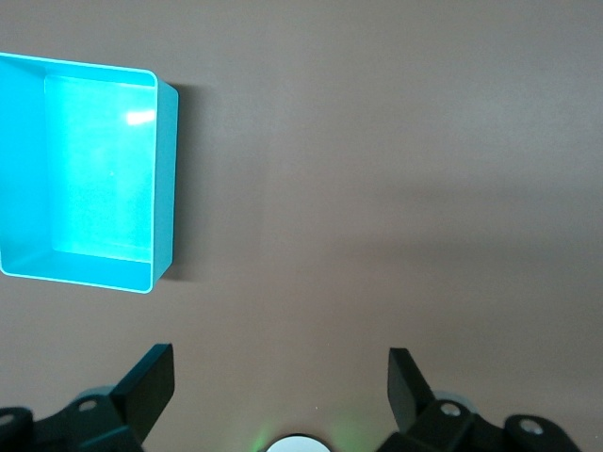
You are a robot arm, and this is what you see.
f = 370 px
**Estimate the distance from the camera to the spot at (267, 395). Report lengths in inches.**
27.7 inches

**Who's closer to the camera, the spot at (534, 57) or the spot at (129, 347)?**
The spot at (534, 57)

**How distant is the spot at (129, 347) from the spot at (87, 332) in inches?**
3.3 inches

